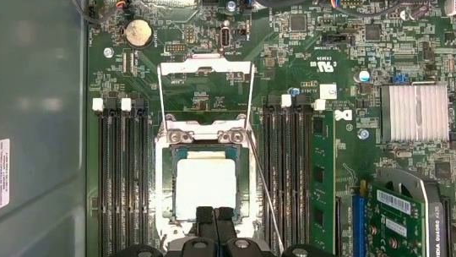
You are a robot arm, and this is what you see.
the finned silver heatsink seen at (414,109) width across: 49 millimeters.
